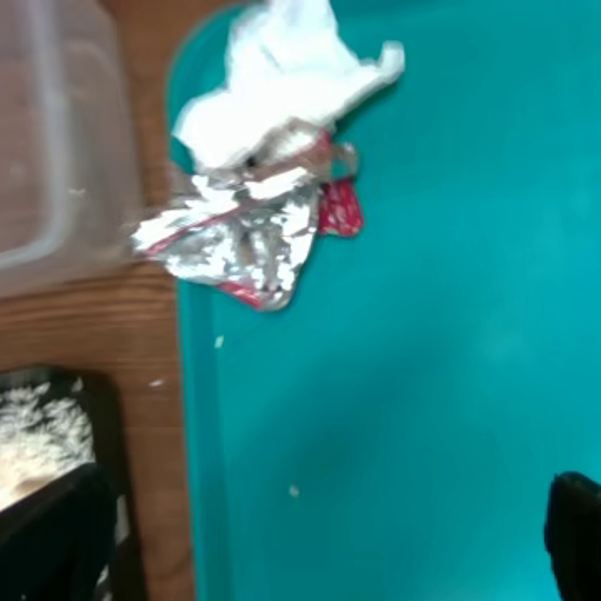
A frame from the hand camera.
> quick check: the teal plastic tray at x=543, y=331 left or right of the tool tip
right
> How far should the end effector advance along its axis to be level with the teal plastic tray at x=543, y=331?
6.7 inches
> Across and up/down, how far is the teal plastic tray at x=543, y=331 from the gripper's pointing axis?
4.3 inches to the right, 2.5 inches down
